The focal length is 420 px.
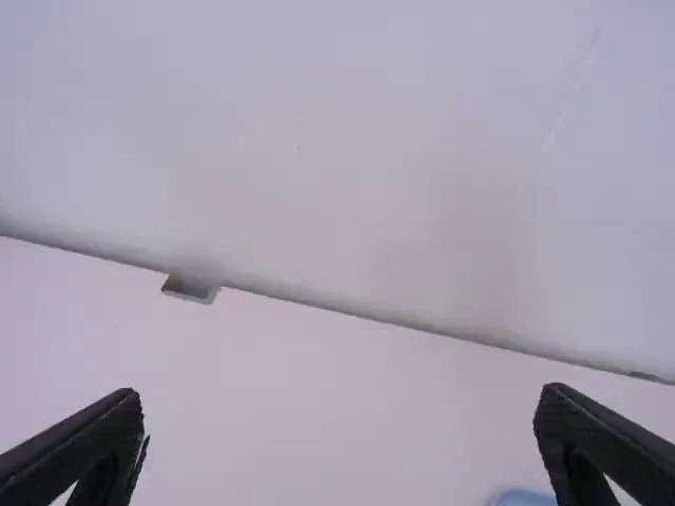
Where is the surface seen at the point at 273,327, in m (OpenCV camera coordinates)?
(-0.077, 0.082, 0.487)

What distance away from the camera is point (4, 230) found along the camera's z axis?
55.1 centimetres

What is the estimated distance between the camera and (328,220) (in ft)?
1.450

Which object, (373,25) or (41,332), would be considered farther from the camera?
(41,332)

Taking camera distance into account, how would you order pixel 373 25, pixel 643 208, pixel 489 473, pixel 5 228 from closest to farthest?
1. pixel 373 25
2. pixel 643 208
3. pixel 489 473
4. pixel 5 228

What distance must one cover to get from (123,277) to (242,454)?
0.876 ft

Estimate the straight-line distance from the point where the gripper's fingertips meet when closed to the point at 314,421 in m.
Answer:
0.346

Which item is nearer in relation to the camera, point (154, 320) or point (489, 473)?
point (489, 473)

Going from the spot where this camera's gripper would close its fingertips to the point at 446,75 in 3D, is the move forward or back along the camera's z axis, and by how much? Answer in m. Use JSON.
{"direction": "forward", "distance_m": 0.225}

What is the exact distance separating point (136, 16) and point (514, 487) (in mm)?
536

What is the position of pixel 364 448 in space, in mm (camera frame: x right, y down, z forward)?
(25, 186, 403)

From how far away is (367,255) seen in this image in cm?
46.6

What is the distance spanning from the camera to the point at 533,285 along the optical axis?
17.79 inches

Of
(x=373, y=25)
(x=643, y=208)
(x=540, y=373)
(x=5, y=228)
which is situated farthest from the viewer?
(x=5, y=228)

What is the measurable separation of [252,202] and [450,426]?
31.5 cm

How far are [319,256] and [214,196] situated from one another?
133mm

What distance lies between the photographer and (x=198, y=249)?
0.510m

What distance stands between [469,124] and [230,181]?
24.1cm

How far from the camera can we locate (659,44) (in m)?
0.282

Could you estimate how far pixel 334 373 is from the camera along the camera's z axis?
0.455m

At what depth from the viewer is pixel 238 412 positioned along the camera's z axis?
16.15 inches

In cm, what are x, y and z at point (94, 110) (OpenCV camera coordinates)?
(-24.0, -14.5, 40.2)

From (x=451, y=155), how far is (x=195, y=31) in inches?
9.34

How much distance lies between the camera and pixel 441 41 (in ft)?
0.998

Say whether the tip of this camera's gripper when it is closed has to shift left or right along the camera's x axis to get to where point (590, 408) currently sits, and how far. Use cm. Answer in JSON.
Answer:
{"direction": "right", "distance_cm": 4.6}

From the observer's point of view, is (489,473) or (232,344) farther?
(232,344)

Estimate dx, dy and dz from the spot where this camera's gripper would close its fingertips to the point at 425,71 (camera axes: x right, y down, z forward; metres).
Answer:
(0.067, -0.180, 0.226)
